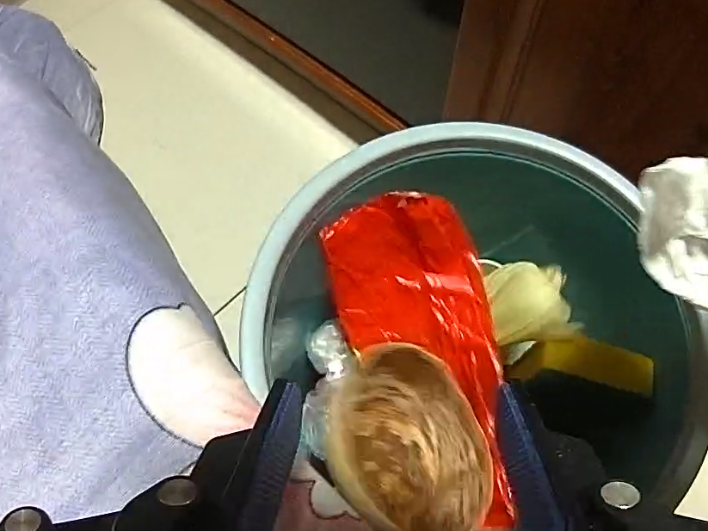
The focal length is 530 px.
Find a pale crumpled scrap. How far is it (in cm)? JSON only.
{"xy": [530, 299], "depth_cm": 27.0}
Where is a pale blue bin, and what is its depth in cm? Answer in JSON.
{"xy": [702, 367], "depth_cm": 22.6}
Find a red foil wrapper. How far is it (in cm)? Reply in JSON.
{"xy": [409, 281], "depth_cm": 28.1}
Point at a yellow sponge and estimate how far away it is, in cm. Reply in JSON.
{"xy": [599, 367], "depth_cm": 26.3}
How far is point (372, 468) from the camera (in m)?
0.234
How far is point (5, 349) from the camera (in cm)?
14.9
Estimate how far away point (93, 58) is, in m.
0.882
